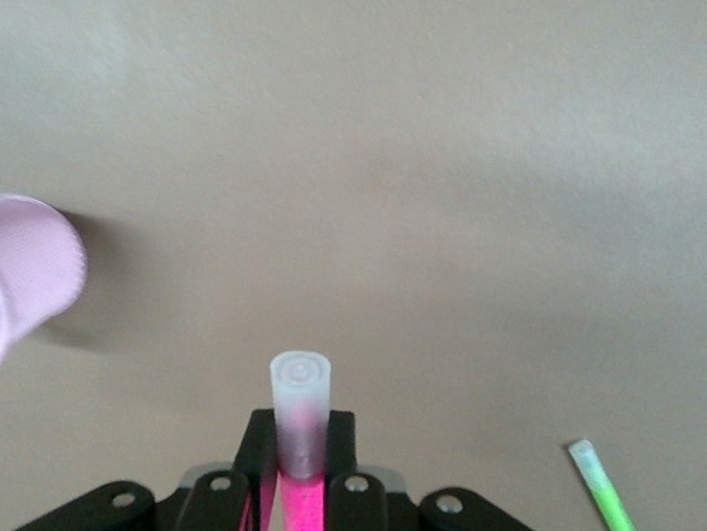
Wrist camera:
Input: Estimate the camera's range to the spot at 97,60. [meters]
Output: Its depth is about 0.315 m.
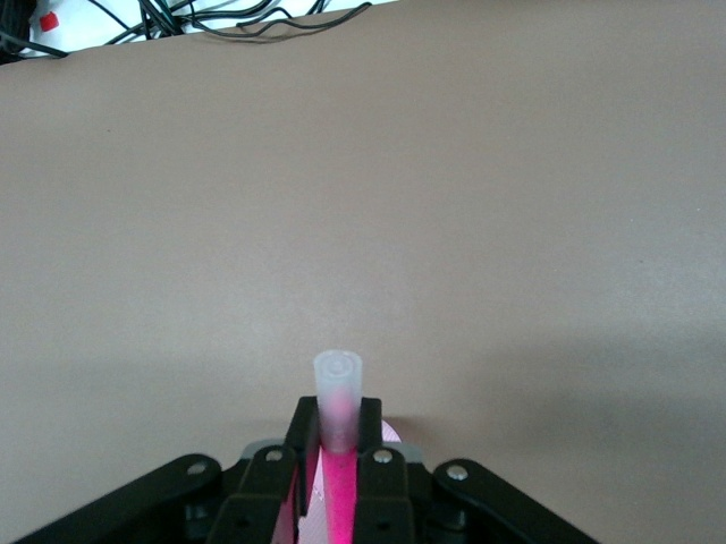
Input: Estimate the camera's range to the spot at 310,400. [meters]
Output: Its depth is about 0.156 m.
